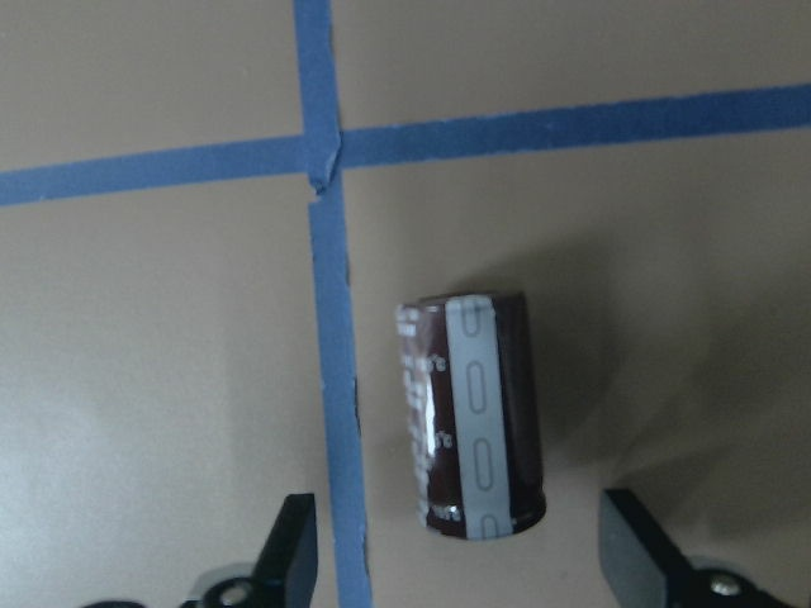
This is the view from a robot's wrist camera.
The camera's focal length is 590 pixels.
Looking at the wrist feed, should the fingers be moved up or down to point at the capacitor at (465, 354)?
Answer:
up
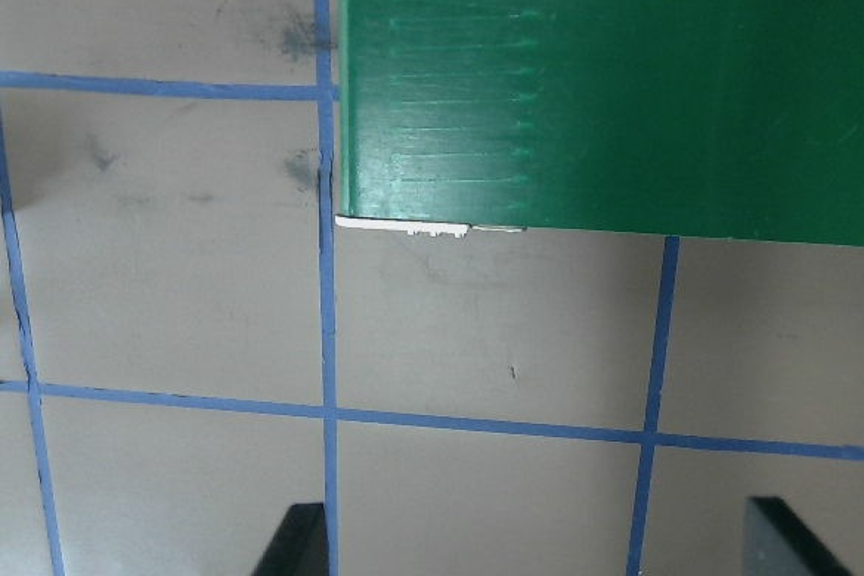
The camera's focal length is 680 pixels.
Looking at the wrist feed, should the fingers be moved up or down to point at the green conveyor belt at (694, 98)?
Answer:
up
